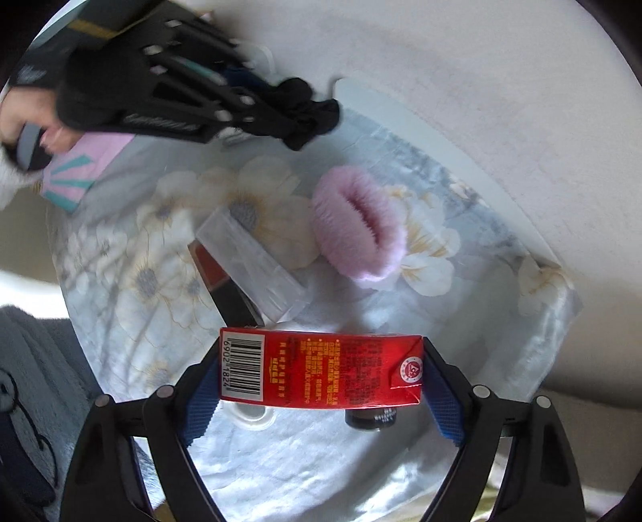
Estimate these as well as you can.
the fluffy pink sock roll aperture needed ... 6.6 centimeters
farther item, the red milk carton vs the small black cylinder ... the small black cylinder
